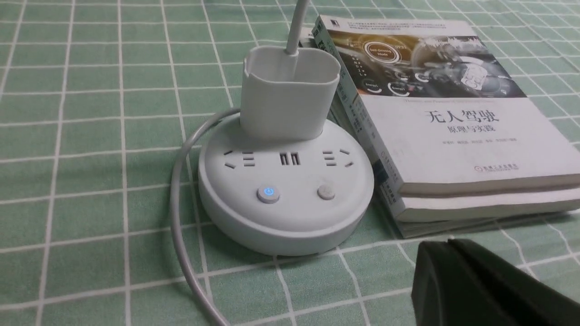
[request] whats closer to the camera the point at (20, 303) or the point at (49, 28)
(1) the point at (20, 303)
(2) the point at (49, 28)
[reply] (1)
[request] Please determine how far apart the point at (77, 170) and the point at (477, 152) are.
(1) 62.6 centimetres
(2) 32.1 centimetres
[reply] (2)
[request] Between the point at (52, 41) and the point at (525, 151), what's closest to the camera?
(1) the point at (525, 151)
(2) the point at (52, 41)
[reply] (1)
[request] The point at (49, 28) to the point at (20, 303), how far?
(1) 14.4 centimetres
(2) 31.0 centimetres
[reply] (2)
